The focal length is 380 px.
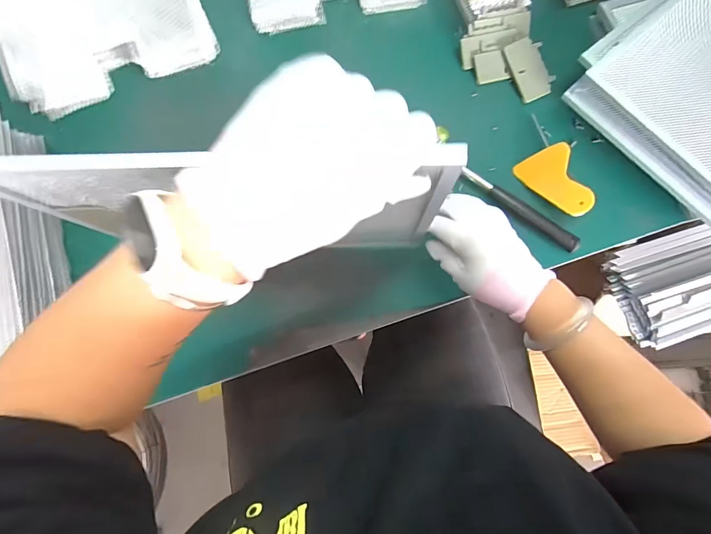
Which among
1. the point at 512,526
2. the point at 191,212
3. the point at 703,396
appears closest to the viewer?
the point at 191,212

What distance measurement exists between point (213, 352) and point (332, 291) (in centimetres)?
15.6

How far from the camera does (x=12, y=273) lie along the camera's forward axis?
38.7cm

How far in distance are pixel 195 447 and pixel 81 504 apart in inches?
41.93

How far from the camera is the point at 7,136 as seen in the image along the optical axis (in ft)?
1.421

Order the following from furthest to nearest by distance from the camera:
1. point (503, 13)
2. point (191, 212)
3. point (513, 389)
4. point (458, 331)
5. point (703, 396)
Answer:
1. point (703, 396)
2. point (513, 389)
3. point (458, 331)
4. point (503, 13)
5. point (191, 212)

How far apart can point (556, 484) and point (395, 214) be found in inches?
12.25

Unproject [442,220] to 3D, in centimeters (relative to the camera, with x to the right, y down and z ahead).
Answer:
(9.7, -5.1, 42.0)

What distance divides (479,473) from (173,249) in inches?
9.69

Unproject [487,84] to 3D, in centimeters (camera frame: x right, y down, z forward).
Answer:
(19.1, -26.5, 54.6)

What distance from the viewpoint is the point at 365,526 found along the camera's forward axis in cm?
23.1

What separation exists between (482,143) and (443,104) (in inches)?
3.38

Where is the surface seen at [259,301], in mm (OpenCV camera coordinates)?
(-115, 41, 452)

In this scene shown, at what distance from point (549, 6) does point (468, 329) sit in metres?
0.539

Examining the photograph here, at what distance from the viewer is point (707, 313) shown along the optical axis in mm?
650

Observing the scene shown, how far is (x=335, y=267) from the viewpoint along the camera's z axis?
0.472 meters

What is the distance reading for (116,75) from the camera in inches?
21.29

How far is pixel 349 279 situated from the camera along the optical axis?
1.557 ft

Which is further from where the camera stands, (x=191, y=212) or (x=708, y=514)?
(x=708, y=514)

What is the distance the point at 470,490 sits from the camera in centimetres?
25.1

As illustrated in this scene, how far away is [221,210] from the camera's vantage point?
196 millimetres

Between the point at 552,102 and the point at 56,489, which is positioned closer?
the point at 56,489
